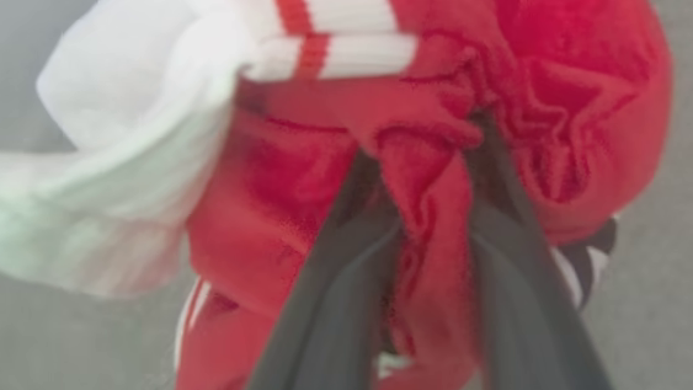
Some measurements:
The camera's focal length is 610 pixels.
How much distance separates the camera from the spot at (683, 31)?
a) 0.34 metres
b) 0.24 metres
c) 0.17 metres
d) 0.47 metres
Answer: b
Which sits in front relative to the camera, the spot at (660, 257) or the spot at (118, 310)?
a) the spot at (118, 310)
b) the spot at (660, 257)
Answer: b
Estimate the distance from the camera to the spot at (659, 327).
a) 0.46 metres
b) 0.22 metres
Answer: b
How much farther than the spot at (607, 304) is the spot at (0, 351) from the camera?
a) 0.09 metres
b) 0.06 metres
Answer: a
